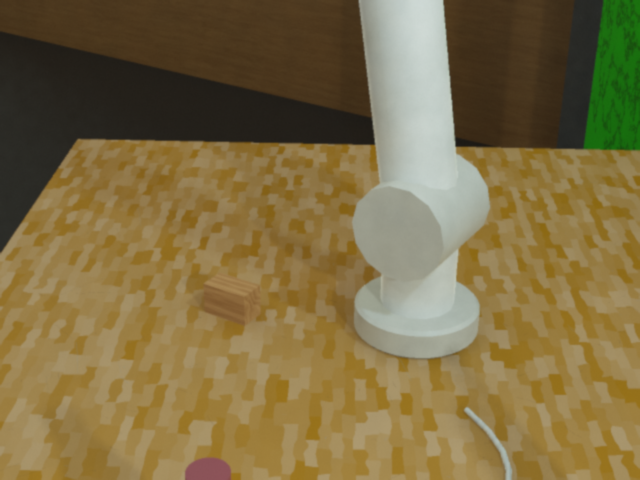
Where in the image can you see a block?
(232, 299)

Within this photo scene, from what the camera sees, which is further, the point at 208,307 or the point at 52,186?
the point at 52,186

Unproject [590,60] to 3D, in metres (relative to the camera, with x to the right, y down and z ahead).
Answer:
(0.770, -0.511, 2.896)

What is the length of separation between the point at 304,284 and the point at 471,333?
22.9 centimetres

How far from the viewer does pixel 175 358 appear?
1092 millimetres

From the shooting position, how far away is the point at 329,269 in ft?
4.177

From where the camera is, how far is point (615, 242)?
1.347 meters

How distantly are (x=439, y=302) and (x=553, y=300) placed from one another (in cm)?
18.5

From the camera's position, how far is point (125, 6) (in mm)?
4328

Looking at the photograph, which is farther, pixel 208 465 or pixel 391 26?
pixel 391 26

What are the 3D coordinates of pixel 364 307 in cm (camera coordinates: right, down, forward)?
(4.9, 7.5, 112.3)

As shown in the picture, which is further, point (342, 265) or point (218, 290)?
point (342, 265)

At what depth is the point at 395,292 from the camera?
1.099 meters

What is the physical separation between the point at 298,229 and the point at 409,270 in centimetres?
34.3

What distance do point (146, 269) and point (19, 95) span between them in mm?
2979

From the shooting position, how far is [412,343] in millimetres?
1083

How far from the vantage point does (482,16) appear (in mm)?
3419

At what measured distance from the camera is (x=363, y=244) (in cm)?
107.5
